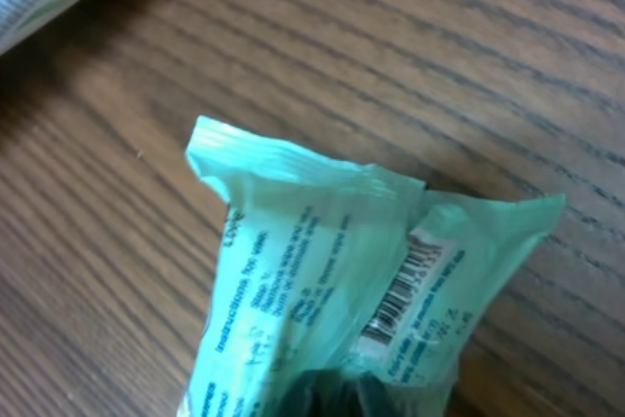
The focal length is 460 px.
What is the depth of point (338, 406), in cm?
9.2
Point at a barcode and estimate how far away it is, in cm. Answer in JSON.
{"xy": [424, 254], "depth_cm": 9.9}
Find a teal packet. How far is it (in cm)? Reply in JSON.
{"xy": [368, 264], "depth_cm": 9.6}
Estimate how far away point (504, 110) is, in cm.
10.9
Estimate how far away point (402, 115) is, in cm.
11.5
